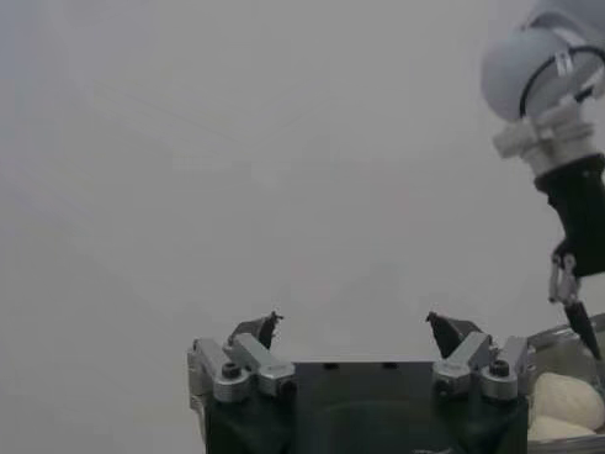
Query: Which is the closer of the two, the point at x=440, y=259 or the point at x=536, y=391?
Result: The point at x=536, y=391 is in front.
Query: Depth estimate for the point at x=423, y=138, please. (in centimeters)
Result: It's roughly 73.1 cm from the lens.
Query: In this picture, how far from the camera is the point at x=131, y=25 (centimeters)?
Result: Its depth is about 71.8 cm.
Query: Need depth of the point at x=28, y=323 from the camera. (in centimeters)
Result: Approximately 61.6 cm.
